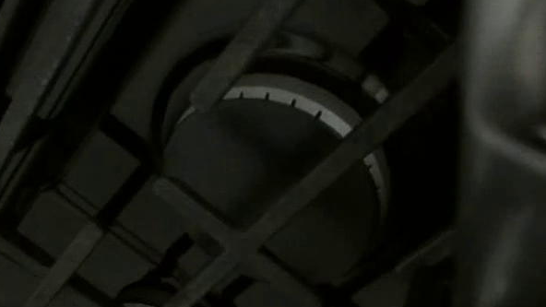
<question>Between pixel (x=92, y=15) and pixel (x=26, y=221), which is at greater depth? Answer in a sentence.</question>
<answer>Of pixel (x=92, y=15) and pixel (x=26, y=221), the one farther from the camera is pixel (x=26, y=221).</answer>
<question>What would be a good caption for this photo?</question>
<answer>A dim view of a round dark object with a pale, notched rim behind crossing bars.</answer>
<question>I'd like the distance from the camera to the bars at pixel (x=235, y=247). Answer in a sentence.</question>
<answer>From where the picture was taken, the bars at pixel (x=235, y=247) is about 28.7 cm away.</answer>
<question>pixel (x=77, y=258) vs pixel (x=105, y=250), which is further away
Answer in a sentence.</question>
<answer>Given pixel (x=77, y=258) and pixel (x=105, y=250), the farther one from the lens is pixel (x=105, y=250).</answer>
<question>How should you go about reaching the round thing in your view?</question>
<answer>I should avoid hitting the bars that cross in front of it, and move slowly because the scene is so dark.</answer>
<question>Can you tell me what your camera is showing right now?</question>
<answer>It's a very dark, slightly blurry scene with crossing bars in front of a round dark object that has a light rim with dark marks, and a smooth grey shape at the right edge.</answer>
